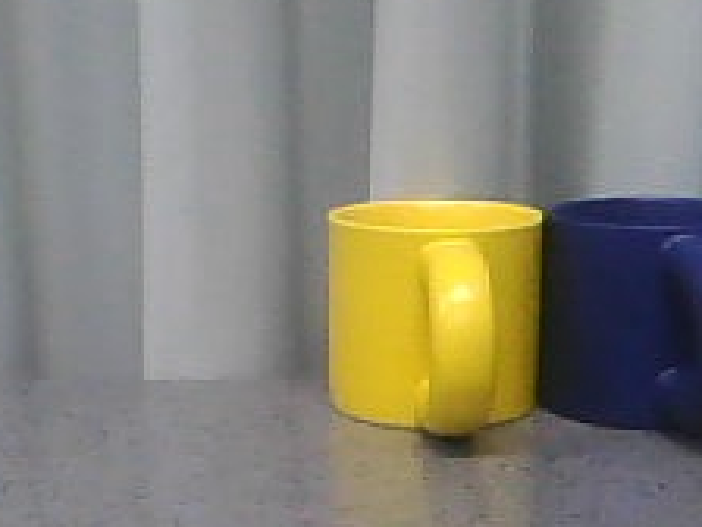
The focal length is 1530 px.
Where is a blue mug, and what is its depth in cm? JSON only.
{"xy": [650, 280], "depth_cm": 59.2}
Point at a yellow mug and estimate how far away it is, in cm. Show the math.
Pixel: (434, 321)
Edge pixels: (330, 318), (537, 318)
Size in pixels = 537 - 330 = 207 px
Actual size ≈ 8.4 cm
Distance from the camera = focal length * actual size / size in pixels = 1530 * 8.4 / 207 = 62.1 cm
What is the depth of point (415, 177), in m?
0.675
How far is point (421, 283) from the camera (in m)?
0.591
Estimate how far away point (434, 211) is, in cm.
66.7
